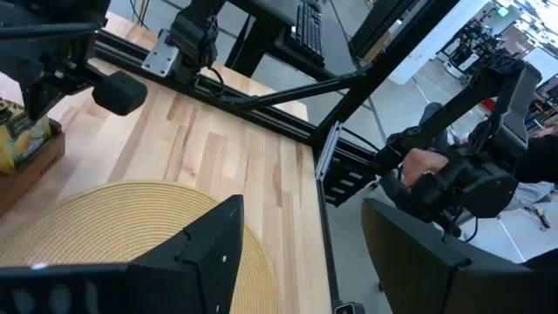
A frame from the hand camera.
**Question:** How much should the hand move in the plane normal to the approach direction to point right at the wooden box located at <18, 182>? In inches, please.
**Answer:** It's 13.1 inches left and 3.4 inches down in the gripper's frame.

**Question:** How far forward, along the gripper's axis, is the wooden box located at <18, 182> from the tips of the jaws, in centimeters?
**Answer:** 21.3 centimeters along the approach axis.

